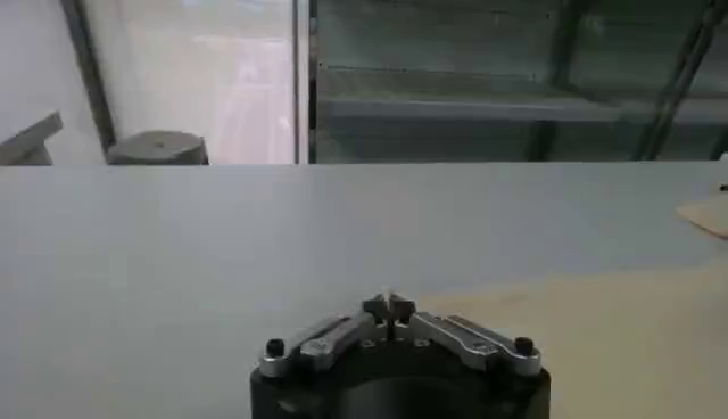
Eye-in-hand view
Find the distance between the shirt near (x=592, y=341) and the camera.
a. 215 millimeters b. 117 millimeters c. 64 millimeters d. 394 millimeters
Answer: a
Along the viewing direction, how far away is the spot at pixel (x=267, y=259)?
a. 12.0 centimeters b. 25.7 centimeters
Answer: b
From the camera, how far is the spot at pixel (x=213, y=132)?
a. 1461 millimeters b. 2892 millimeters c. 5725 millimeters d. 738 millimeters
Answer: a
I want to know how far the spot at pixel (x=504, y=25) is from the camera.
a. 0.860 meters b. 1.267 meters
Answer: b
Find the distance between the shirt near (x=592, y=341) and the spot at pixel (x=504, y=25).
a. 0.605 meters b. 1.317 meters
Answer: b
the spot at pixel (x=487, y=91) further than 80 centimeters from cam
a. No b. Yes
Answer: b
